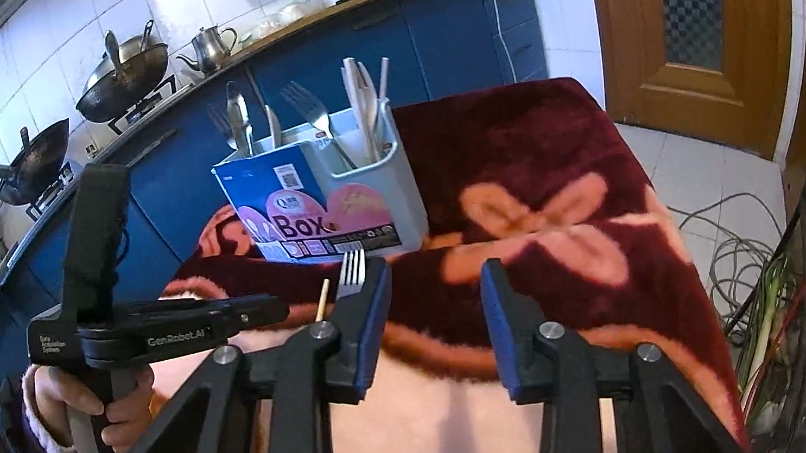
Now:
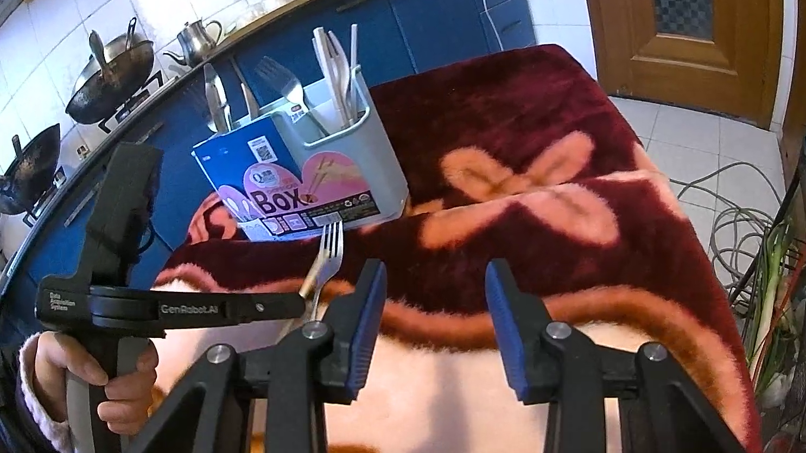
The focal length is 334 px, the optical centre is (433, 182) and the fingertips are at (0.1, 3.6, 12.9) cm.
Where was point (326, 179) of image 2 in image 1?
[351, 210]
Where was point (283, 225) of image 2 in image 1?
[303, 249]
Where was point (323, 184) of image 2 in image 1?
[348, 214]
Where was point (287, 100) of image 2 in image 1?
[313, 126]
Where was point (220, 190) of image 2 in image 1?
[240, 210]
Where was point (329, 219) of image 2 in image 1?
[350, 247]
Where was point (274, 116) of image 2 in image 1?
[304, 145]
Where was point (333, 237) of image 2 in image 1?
[355, 264]
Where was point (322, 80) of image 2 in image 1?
[348, 109]
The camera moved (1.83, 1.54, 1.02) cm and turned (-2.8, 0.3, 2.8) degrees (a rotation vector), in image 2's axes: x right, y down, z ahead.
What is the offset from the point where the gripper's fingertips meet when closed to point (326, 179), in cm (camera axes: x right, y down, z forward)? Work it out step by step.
In image 1: (351, 210)
Lens distortion: too large to triangulate
Estimated depth: about 25.7 cm
Right of the camera: about -8.6 cm
Down from the camera: about -0.3 cm
Offset = (right, down, depth) - fingertips = (-8.6, -0.3, 25.7) - (0.1, 3.6, 12.9) = (-8.7, -3.9, 12.8) cm
Between the fingers? no
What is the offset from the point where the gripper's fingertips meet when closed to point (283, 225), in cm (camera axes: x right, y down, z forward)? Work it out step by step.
In image 1: (303, 249)
Lens distortion: too large to triangulate
Estimated depth: about 28.9 cm
Right of the camera: about -14.1 cm
Down from the camera: about 4.0 cm
Offset = (right, down, depth) - fingertips = (-14.1, 4.0, 28.9) - (0.1, 3.6, 12.9) = (-14.2, 0.4, 16.0) cm
Between the fingers? no
